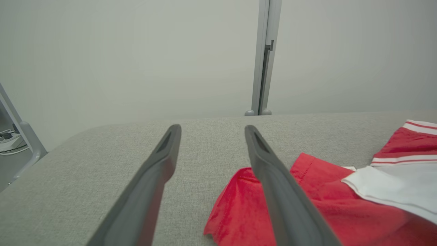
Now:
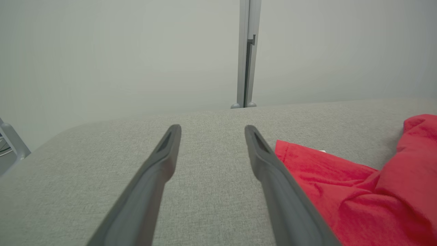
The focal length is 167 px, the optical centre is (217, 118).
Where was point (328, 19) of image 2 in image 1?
[350, 25]
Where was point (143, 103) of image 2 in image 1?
[157, 106]
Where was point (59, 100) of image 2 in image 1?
[76, 101]
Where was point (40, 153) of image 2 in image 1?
[56, 155]
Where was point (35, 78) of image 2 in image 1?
[54, 79]
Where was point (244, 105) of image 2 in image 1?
[259, 112]
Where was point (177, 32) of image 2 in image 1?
[194, 37]
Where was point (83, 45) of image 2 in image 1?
[102, 48]
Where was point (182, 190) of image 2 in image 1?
[202, 205]
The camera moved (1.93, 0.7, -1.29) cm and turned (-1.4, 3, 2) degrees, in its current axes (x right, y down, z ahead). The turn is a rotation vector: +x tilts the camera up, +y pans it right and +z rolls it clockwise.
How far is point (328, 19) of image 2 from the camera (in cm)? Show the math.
Match in image 1: (350, 25)
Lens distortion: too large to triangulate
Depth by eye ≈ 56.3 cm
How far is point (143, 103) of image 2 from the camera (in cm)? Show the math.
Match in image 1: (157, 106)
Lens distortion: small
Corrected for the turn = (157, 106) rotated by (1.4, -3, -2) degrees = (146, 104)
Shift in x = 146 − 143 = 3 px, too small to triangulate
Depth by eye ≈ 66.2 cm
